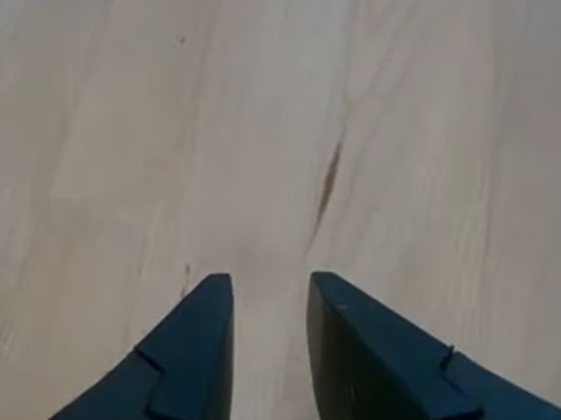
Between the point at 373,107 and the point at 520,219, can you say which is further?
the point at 373,107

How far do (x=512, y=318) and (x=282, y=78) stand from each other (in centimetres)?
10.0

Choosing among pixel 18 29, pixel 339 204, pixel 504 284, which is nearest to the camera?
pixel 504 284

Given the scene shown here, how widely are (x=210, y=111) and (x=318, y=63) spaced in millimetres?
38

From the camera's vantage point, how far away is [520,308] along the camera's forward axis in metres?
0.155

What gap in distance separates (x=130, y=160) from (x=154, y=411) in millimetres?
154

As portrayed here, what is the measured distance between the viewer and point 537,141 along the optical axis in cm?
17.1

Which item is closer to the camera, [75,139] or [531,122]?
[531,122]

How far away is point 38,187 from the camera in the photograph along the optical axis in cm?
21.0

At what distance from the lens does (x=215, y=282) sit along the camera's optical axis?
0.098 m

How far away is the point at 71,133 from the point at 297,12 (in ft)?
0.299

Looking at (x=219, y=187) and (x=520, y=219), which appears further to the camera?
(x=219, y=187)

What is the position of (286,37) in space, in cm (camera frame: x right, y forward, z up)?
(0.1, 20.9, 5.9)

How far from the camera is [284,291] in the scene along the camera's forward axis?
17.1 centimetres

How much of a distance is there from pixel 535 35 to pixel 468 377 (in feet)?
0.470

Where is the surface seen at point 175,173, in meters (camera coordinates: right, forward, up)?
(-0.034, 0.197, 0.012)

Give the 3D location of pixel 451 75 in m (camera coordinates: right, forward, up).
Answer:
(0.049, 0.187, 0.040)

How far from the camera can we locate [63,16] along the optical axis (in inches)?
9.63

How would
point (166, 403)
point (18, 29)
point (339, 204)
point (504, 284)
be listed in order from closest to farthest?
point (166, 403)
point (504, 284)
point (339, 204)
point (18, 29)

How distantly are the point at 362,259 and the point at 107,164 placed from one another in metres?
0.093

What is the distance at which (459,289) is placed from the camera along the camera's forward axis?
0.526ft

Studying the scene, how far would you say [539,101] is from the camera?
176 mm

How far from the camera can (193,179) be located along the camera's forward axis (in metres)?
0.194
